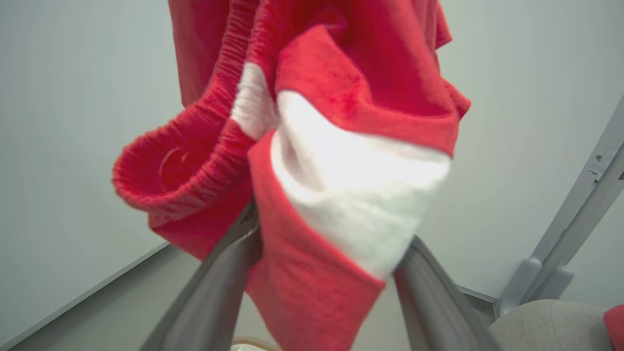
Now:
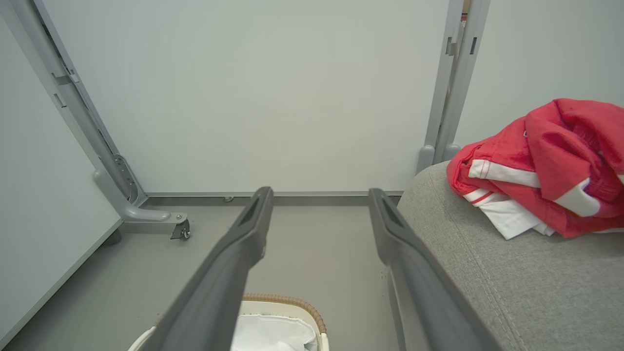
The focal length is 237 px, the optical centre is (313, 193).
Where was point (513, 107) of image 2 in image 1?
out of view
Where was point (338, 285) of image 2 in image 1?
out of view
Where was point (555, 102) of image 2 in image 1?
out of view
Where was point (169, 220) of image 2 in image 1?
hidden
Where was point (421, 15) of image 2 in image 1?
[565, 126]
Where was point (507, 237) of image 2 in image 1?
out of view
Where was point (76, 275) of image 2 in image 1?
[147, 263]
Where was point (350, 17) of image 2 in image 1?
[482, 111]
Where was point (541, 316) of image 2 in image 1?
out of view
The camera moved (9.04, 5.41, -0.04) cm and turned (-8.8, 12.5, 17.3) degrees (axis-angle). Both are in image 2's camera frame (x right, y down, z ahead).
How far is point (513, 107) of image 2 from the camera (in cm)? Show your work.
Match in image 1: out of view, so can't triangulate
Depth ≈ 58.7 cm
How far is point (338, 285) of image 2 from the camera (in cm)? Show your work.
Match in image 1: out of view, so can't triangulate
Depth ≈ 62.0 cm
